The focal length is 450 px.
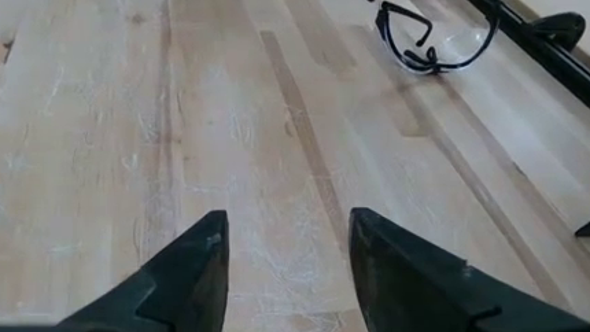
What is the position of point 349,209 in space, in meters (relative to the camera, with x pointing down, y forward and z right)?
(0.028, 0.298, 0.035)

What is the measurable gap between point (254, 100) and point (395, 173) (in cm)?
12.3

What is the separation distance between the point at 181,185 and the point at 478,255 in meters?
0.193

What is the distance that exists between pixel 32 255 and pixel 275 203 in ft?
0.468

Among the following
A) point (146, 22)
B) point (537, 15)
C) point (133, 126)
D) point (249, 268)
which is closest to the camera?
point (249, 268)

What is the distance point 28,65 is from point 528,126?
1.416ft

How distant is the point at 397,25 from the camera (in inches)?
20.39

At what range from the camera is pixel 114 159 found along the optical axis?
28.1cm

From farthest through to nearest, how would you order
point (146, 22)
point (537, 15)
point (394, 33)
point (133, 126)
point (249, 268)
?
point (537, 15) > point (394, 33) > point (146, 22) > point (133, 126) > point (249, 268)

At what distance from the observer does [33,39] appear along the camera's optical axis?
354 mm

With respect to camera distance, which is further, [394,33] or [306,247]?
[394,33]

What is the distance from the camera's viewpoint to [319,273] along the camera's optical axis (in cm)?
25.7

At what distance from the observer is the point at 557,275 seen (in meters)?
0.299

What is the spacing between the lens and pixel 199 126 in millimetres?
322

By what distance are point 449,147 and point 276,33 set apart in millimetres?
200

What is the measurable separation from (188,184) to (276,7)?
0.283 m

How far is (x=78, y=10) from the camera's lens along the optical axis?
15.79 inches

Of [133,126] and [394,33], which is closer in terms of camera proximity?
[133,126]

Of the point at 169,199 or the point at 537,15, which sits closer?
the point at 169,199

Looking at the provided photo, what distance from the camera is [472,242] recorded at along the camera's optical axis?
0.303 m

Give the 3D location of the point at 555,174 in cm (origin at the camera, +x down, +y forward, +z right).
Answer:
(0.7, 37.5, 20.5)

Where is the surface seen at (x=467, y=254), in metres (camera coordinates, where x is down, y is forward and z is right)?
(0.056, 0.294, 0.108)

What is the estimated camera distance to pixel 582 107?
1.533 feet
